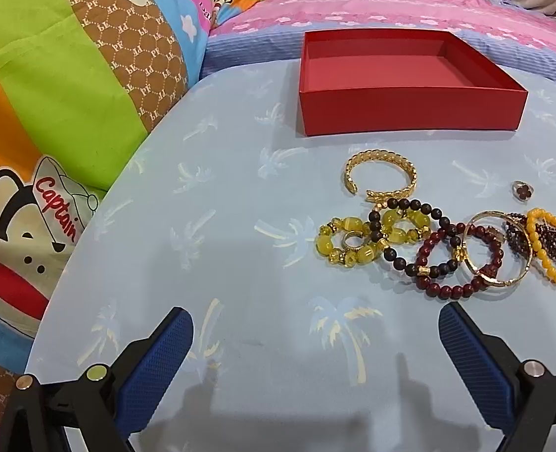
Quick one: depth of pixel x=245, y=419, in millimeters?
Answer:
140mm
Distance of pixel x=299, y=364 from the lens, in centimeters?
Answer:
15.6cm
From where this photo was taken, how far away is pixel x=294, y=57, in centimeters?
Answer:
48.7cm
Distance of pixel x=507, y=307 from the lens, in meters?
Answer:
0.145m
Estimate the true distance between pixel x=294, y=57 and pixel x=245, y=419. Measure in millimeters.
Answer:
536mm
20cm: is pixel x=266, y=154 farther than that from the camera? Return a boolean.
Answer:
True
